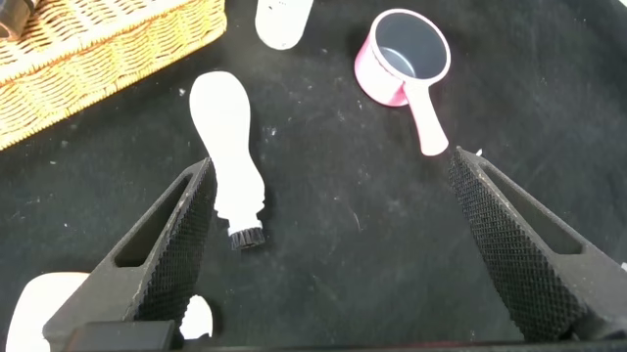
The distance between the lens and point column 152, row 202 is 25cm.
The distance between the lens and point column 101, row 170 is 25cm.
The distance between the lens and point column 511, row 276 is 8cm.
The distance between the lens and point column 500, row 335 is 29cm.
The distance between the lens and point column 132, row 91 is 28cm.
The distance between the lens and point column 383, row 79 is 31cm.
